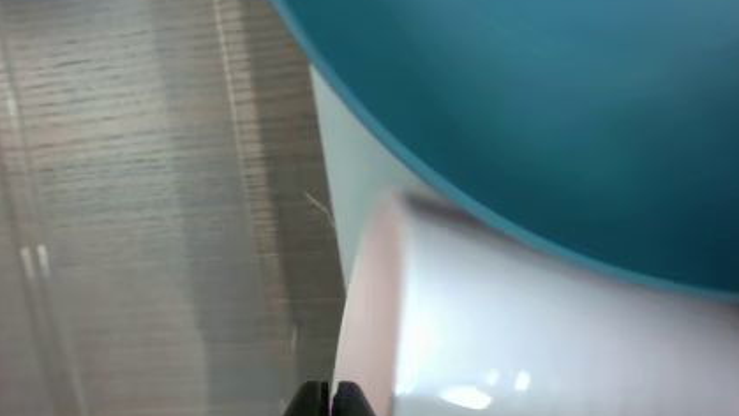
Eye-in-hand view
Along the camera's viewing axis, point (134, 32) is 165 millimeters out.
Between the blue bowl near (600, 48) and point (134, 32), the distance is 129 millimeters.
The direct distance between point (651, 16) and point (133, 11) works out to 141 millimeters.
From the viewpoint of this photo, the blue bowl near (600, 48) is 146 millimeters away.
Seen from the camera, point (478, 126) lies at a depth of 127 millimeters.
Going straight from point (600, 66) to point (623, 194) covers 39 millimeters.
